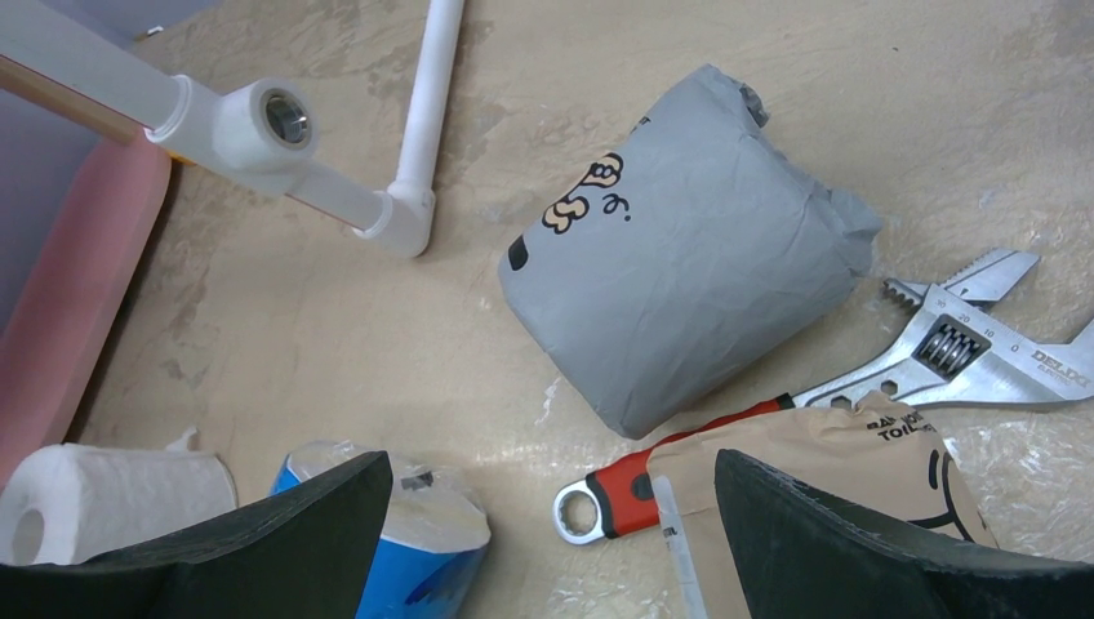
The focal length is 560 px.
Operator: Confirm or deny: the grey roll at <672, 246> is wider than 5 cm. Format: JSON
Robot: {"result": true}
